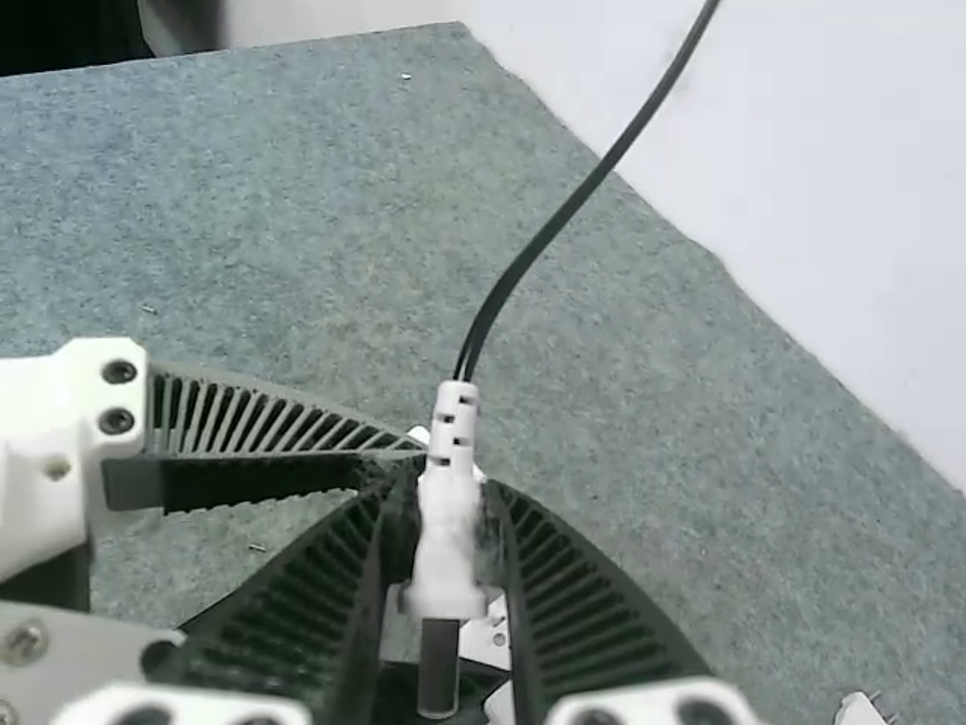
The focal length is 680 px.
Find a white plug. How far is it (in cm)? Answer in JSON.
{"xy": [444, 589], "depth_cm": 12.3}
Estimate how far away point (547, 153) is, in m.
0.563
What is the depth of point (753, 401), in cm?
44.6
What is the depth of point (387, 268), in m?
0.451
